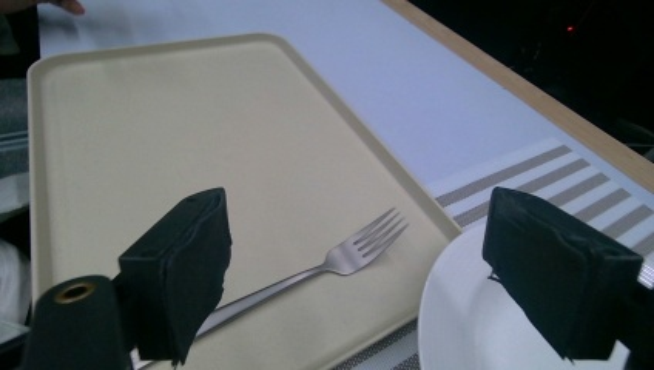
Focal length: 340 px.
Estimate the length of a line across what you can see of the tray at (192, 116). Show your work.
True span ≈ 28.8 cm
Edges: (32, 207), (431, 198)
Span in the image = √((431 − 32)² + (207 − 198)²) = 399 px
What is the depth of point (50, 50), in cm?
36.7
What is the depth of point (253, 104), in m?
0.35
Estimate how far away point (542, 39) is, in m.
1.74
